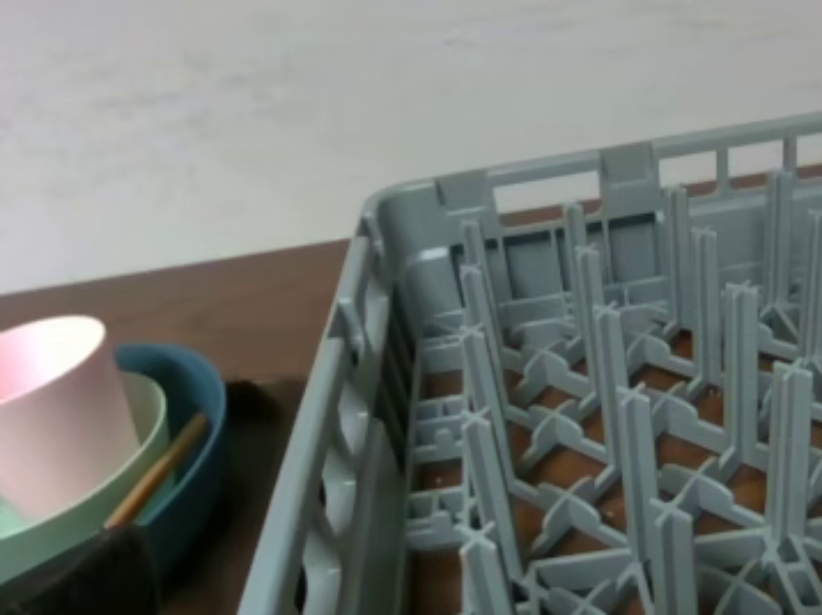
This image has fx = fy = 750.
Does a leftward nudge carry the pink cup at (21, 398) toward the centre or away from the centre of the image?
Options: toward the centre | away from the centre
Answer:
away from the centre
Scanning the photo bottom row first and moving up, which gets encountered earlier, the pink cup at (21, 398) or the chopstick at (138, 499)?
Options: the chopstick | the pink cup
Answer:
the chopstick
